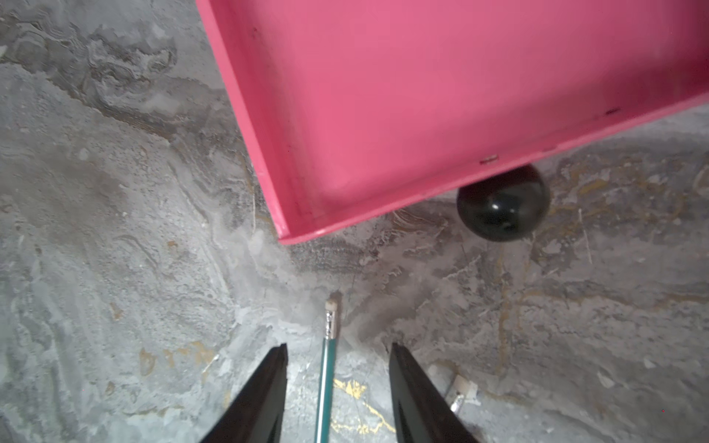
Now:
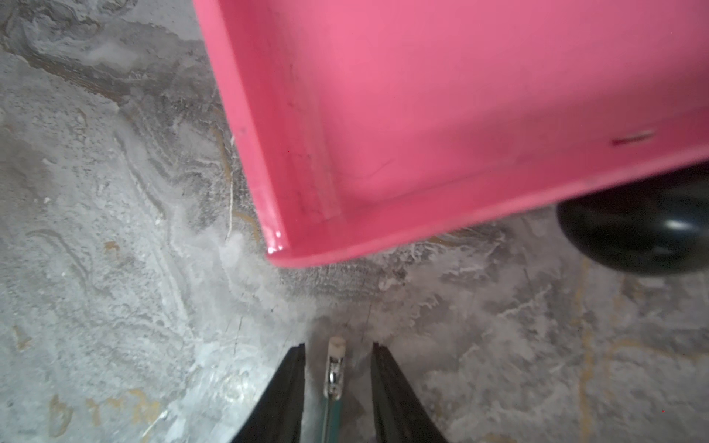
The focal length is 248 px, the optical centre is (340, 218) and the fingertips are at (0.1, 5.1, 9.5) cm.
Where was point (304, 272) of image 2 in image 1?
[307, 255]
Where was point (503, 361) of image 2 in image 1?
[446, 310]
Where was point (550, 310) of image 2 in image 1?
[479, 273]
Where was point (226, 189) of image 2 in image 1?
[250, 199]
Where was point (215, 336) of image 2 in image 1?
[248, 302]
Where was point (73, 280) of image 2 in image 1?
[148, 269]
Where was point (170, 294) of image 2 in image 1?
[215, 275]
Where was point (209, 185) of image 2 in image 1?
[238, 196]
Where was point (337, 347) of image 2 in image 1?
[330, 304]
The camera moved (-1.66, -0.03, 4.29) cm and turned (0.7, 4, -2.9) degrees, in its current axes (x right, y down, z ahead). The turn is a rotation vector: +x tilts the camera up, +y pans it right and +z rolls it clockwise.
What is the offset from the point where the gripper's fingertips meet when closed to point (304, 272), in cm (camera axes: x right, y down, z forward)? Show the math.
Match in image 1: (307, 255)
Lens distortion: small
Without the rotation = (307, 255) rotated by (-0.7, -4, 2.9) degrees = (287, 256)
Disparity in x = 287 - 304 = -17 px
Pixels from centre = 287 - 340 = -53 px
Depth = (focal length * move right - pixels from centre * move ahead) / disparity = (248 * (-1.66) - (-53) * 4.29) / (-17) = (-411.68 - (-227.37)) / (-17) = -184.31 / (-17) = 10.8 cm
Right of the camera ≈ -1.6 cm
Down from the camera ≈ 2.2 cm
Offset = (right, down, depth) - fingertips = (-1.6, 2.2, 10.8) - (0.1, 5.1, 9.5) = (-1.7, -2.9, 1.3) cm
Is that point where the fingertips would close? no
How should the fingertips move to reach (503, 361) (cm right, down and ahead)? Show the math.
Match in image 1: (446, 310)
Lens distortion: small
Without the rotation = (446, 310) rotated by (-0.7, -4, 2.9) degrees = (422, 316)
Disparity in x = 422 - 503 = -81 px
Pixels from centre = 422 - 340 = 82 px
Depth = (focal length * move right - pixels from centre * move ahead) / disparity = (248 * (-1.66) - 82 * 4.29) / (-81) = (-411.68 - 351.78) / (-81) = -763.46 / (-81) = 9.4 cm
Right of the camera ≈ 6.2 cm
Down from the camera ≈ 5.1 cm
Offset = (right, down, depth) - fingertips = (6.2, 5.1, 9.4) - (0.1, 5.1, 9.5) = (6.1, 0.0, -0.1) cm
Is that point where the fingertips would close? no
